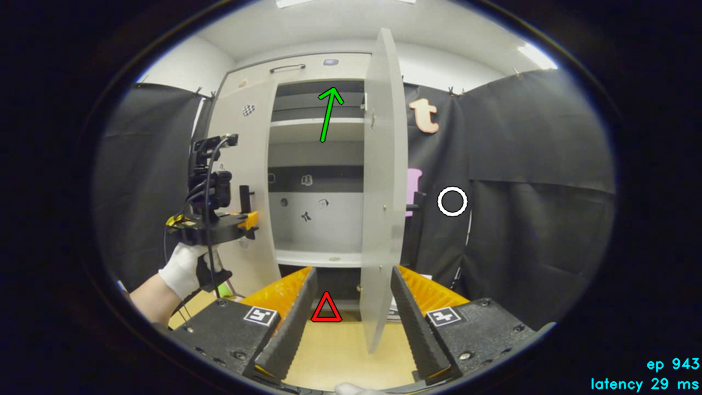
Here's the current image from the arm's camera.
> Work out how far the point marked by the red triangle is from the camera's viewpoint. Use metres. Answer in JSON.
{"answer_m": 0.596}
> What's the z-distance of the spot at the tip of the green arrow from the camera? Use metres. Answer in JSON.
{"answer_m": 0.464}
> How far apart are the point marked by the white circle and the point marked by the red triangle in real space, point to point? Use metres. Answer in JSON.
{"answer_m": 0.985}
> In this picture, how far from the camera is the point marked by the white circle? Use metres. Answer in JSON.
{"answer_m": 1.006}
